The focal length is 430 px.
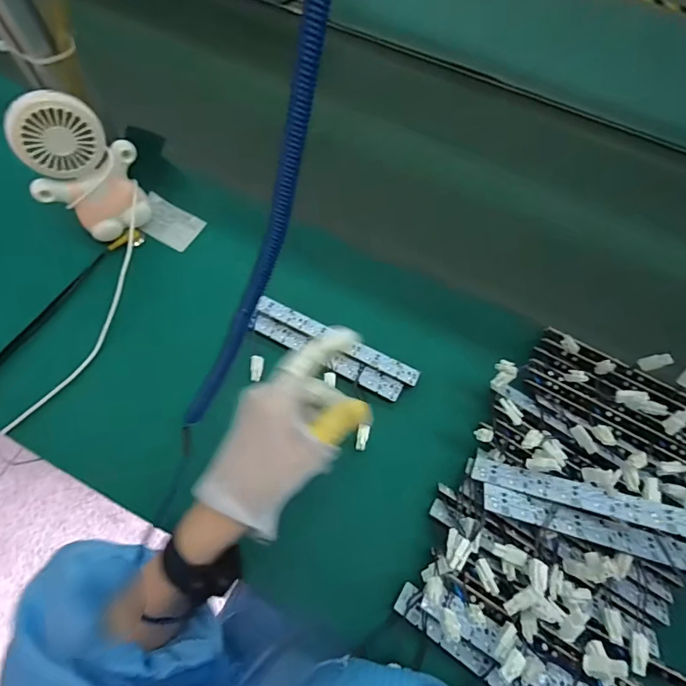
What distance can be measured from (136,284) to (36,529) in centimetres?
95.9

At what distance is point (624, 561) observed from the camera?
359 mm

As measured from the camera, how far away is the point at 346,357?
0.454 m

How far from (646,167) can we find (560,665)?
64.7 centimetres

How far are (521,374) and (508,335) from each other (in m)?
0.044

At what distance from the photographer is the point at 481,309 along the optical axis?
0.478 meters

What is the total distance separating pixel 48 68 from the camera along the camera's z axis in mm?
396

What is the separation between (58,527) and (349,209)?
3.649 ft

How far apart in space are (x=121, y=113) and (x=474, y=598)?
3.550ft

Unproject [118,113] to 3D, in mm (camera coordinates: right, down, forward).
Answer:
(-484, -495, 922)

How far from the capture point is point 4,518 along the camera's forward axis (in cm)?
108.6

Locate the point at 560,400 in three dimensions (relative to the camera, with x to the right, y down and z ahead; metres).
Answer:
(0.220, 0.058, 0.434)

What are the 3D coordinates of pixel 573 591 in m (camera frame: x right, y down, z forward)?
(0.180, 0.195, 0.335)

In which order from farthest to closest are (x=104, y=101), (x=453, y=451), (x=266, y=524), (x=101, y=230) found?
(x=104, y=101), (x=101, y=230), (x=453, y=451), (x=266, y=524)

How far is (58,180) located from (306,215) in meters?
0.268

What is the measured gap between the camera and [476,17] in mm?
767

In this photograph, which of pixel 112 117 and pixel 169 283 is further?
pixel 112 117

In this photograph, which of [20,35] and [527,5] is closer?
[20,35]

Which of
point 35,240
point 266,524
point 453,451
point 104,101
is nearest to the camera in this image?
point 266,524

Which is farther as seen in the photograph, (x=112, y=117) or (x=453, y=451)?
(x=112, y=117)

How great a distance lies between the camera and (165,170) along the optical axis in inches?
20.71

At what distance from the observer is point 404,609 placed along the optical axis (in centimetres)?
35.7

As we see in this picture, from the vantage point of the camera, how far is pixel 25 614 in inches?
12.43
